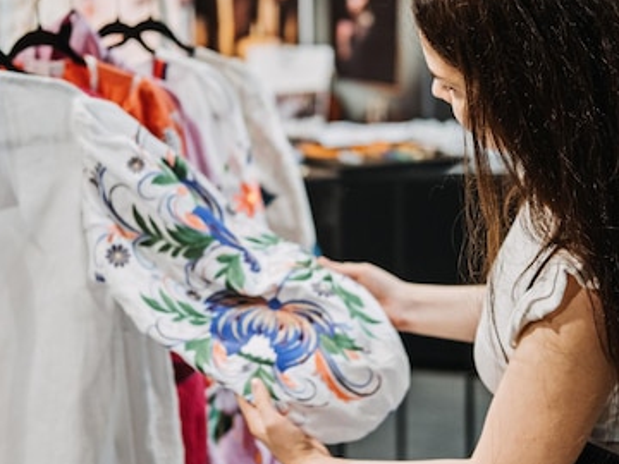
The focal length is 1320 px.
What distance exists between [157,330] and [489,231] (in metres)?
0.45

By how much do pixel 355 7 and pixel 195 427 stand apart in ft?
9.63

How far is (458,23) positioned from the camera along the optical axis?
1.45m

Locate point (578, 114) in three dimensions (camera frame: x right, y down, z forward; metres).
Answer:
(0.29, -0.13, 1.42)

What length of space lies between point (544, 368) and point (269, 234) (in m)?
0.57

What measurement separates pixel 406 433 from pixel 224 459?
2.15 m

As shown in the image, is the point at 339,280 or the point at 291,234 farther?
the point at 291,234

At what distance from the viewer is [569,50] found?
142cm

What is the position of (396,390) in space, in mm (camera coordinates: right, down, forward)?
(112, 206, 1713)

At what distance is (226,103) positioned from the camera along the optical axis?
8.12 feet

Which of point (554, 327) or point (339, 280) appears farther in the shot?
point (339, 280)

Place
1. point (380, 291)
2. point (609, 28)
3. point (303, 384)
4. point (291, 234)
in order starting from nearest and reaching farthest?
point (609, 28) → point (303, 384) → point (380, 291) → point (291, 234)

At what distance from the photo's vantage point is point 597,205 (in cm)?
144

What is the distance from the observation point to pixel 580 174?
4.71 feet

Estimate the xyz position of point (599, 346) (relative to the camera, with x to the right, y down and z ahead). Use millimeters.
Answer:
(320, 126, 1463)

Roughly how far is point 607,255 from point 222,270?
0.54m

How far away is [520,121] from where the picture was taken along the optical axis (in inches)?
56.7

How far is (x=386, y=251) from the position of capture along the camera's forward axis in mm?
4910

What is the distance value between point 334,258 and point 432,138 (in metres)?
0.69

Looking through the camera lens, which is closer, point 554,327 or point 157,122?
point 554,327

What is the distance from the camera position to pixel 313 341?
1706mm

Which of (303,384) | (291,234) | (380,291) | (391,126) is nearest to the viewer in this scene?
(303,384)

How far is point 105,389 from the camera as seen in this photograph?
5.91 ft
